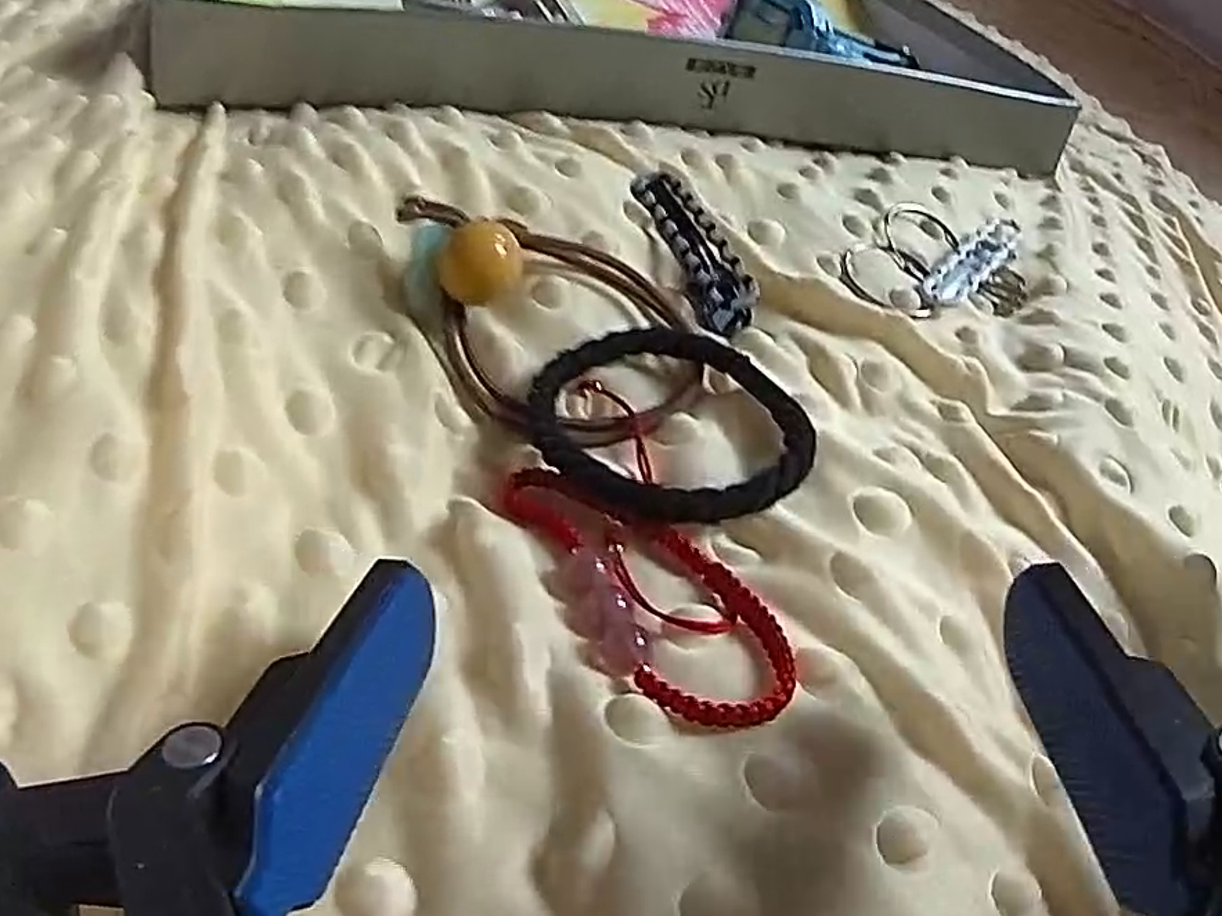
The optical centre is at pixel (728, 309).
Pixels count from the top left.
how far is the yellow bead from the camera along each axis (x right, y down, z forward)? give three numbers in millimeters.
(-48, -18, 170)
